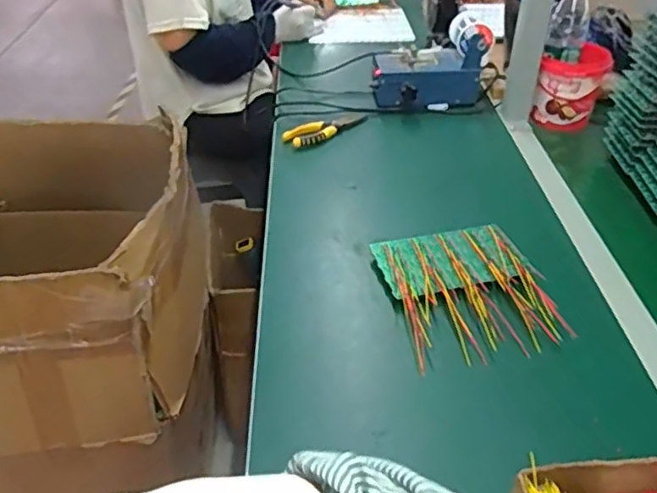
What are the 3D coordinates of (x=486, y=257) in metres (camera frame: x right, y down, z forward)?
(0.194, 0.013, 0.759)

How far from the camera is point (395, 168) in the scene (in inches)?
38.17

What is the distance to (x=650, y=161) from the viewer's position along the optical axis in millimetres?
897

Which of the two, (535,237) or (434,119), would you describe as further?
(434,119)

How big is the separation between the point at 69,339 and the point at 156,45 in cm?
76.9

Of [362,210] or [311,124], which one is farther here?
[311,124]

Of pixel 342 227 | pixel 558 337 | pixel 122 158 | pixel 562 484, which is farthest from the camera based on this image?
pixel 122 158

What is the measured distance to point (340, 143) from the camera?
1029mm

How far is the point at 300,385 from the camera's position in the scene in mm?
628

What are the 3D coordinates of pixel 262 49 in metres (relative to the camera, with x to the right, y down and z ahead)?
(-0.144, -0.432, 1.358)

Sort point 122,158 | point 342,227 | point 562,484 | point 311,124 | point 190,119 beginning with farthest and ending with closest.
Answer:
point 190,119 > point 122,158 > point 311,124 > point 342,227 > point 562,484

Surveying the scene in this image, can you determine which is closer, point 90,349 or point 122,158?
point 90,349

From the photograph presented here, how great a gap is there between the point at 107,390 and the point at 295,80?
0.69m

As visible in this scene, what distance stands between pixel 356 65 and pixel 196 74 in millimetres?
376

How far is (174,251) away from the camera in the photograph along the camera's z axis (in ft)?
2.87

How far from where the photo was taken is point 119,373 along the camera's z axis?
78.1 centimetres

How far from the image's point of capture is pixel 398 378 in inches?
24.85

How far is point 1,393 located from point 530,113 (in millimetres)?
943

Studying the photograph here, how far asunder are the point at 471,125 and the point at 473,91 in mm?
84

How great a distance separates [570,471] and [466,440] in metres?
0.09

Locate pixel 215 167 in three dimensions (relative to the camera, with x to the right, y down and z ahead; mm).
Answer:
(-274, -192, 1501)

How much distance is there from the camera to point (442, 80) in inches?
44.09

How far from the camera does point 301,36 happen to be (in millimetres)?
1437
